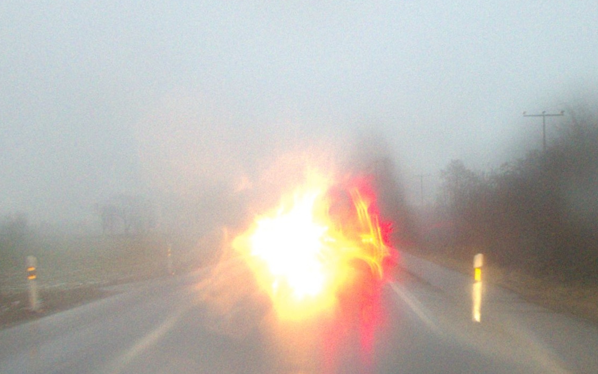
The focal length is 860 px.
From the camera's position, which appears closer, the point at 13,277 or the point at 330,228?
the point at 13,277

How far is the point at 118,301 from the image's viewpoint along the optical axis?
20865 millimetres

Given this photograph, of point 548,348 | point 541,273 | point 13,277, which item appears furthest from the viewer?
point 541,273

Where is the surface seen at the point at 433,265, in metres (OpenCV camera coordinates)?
(2.25, 1.25, 14.29)

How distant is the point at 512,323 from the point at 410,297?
3.75 m

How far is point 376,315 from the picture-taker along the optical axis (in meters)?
24.2

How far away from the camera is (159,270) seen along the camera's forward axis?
1222 inches

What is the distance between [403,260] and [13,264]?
11.0m

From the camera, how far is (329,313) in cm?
2407

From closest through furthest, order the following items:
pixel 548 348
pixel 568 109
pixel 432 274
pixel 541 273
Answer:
pixel 548 348 < pixel 432 274 < pixel 541 273 < pixel 568 109

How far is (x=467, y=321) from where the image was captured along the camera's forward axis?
46.7ft

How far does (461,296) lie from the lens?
14.2 m

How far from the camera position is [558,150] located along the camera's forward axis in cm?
3518

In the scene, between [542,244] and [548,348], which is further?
[542,244]

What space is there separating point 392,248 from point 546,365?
46.8 feet

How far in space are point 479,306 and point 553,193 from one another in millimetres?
14026

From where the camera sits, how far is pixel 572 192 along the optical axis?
25.4 m

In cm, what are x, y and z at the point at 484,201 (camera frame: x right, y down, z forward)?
(773, 56, 3537)

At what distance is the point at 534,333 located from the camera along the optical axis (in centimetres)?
1372

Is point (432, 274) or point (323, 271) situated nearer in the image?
point (432, 274)

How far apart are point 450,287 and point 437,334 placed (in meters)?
1.89

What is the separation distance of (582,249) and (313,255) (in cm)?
752

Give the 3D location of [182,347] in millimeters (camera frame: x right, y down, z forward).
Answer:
(-1358, 1789, 10146)
